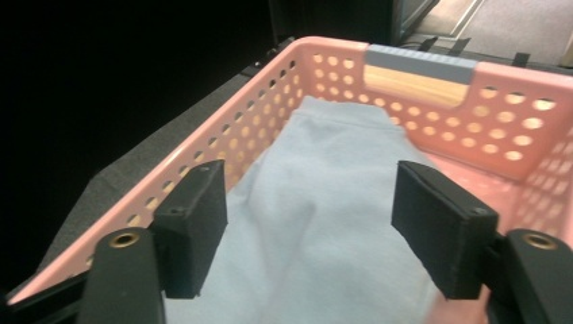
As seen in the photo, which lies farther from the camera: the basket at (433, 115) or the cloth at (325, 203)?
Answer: The basket
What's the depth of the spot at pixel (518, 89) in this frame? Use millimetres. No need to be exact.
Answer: 184mm
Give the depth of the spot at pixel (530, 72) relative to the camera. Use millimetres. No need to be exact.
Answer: 181mm
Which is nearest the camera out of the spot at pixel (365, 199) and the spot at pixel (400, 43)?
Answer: The spot at pixel (365, 199)
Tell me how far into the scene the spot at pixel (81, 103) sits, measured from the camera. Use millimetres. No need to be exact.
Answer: 854mm
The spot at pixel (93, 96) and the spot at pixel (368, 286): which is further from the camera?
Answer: The spot at pixel (93, 96)
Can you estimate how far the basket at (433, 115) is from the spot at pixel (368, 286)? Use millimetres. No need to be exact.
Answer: 151mm
